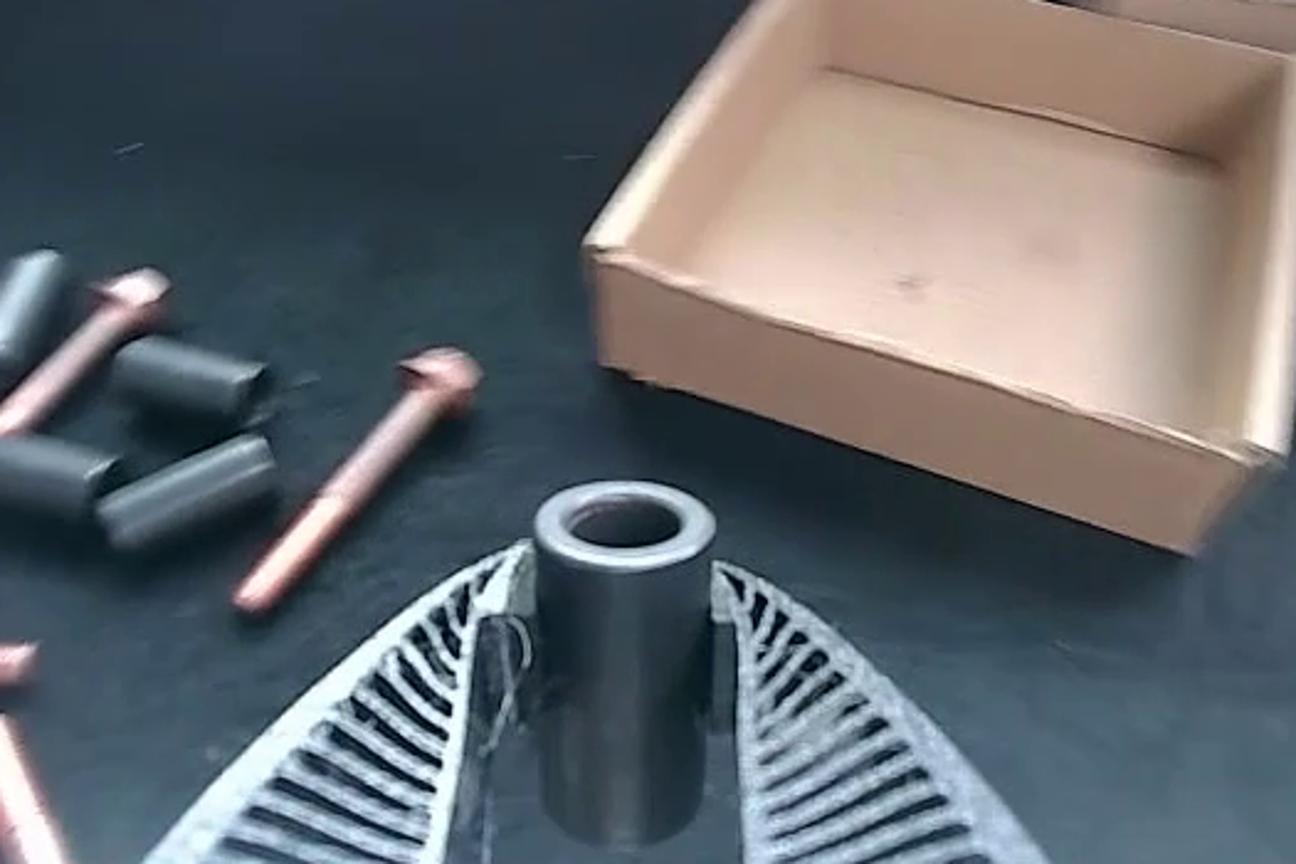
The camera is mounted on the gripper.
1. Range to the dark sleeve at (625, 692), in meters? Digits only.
0.120
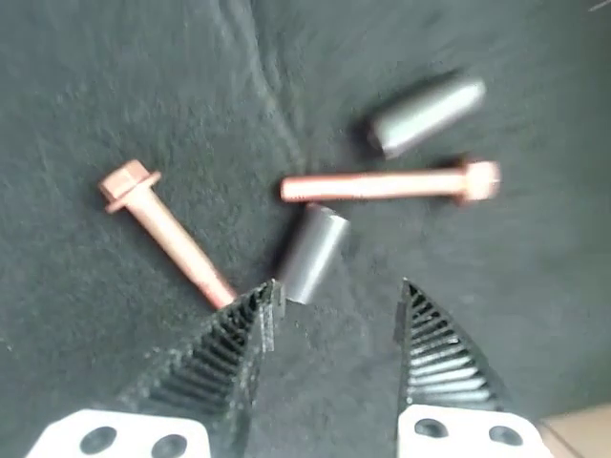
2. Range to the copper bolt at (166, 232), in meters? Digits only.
0.166
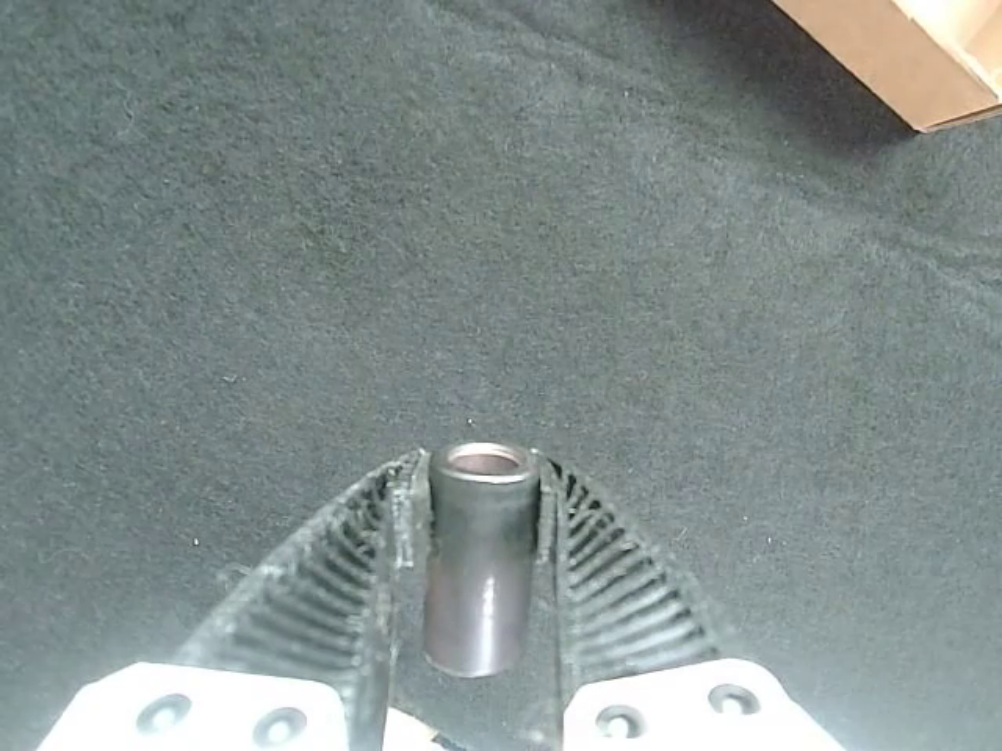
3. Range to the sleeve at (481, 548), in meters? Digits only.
0.121
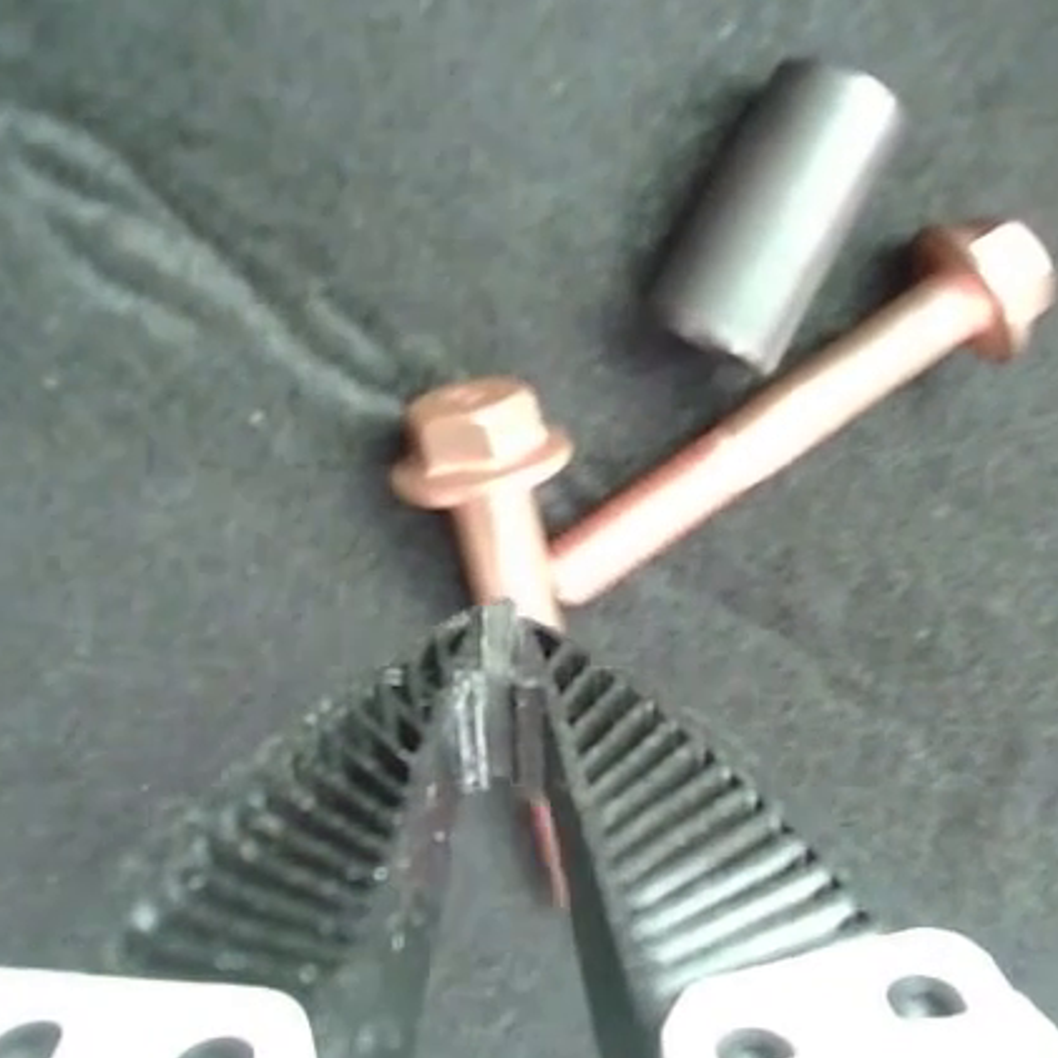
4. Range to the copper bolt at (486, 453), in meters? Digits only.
0.128
